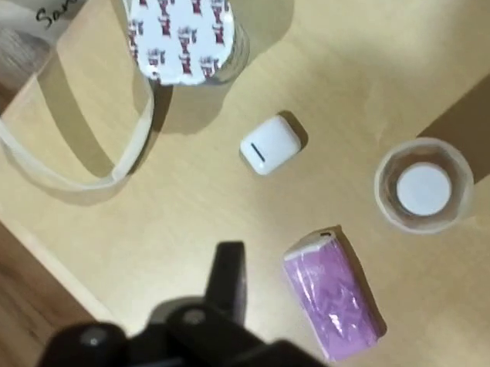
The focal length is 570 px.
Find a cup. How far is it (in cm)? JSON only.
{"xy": [182, 28], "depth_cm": 48.3}
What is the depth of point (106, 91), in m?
0.593
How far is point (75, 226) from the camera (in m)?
0.612
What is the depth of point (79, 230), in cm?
61.1
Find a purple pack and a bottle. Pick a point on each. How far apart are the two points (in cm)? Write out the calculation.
Purple pack: pixel (332, 297), depth: about 53.7 cm
Bottle: pixel (424, 189), depth: about 33.2 cm
Offset in the image plane: about 10.5 cm
Depth offset = 53.7 - 33.2 = 20.5 cm
Total distance = sqrt(offset in the image plane^2 + depth offset^2) = sqrt(10.5^2 + 20.5^2) = 23.0 cm
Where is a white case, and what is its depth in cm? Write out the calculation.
Position in the image: (271, 145)
Opposite edges: (248, 161), (291, 129)
Size in the image = sqrt((291 - 248)^2 + (161 - 129)^2) = 54 px
Physical size: about 5.2 cm
Depth = focal length * physical size / size in the image = 570 * 5.2 / 54 = 54.9 cm
